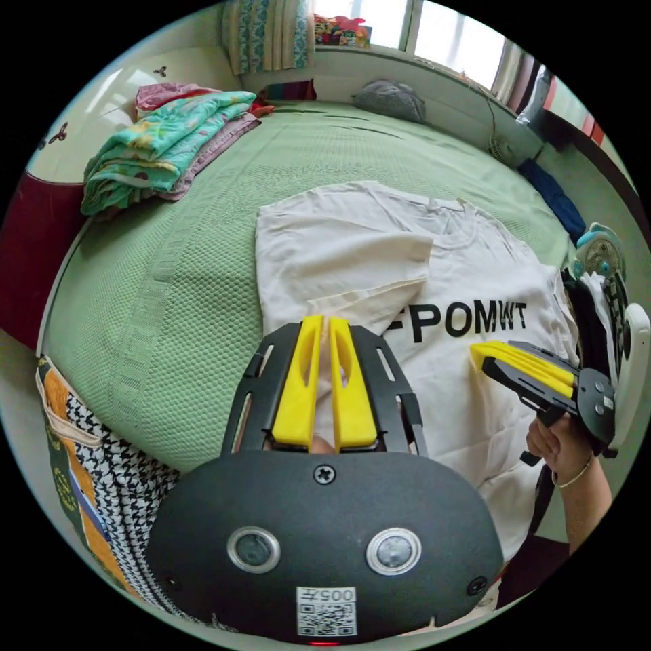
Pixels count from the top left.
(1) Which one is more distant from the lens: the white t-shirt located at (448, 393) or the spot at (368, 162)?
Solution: The spot at (368, 162)
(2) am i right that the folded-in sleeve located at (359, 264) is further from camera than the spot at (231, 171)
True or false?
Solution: False
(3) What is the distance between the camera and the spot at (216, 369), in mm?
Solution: 180 mm
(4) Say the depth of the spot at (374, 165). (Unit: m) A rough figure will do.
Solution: 0.29 m
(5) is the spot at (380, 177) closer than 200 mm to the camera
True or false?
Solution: False
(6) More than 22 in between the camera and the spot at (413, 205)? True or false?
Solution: False
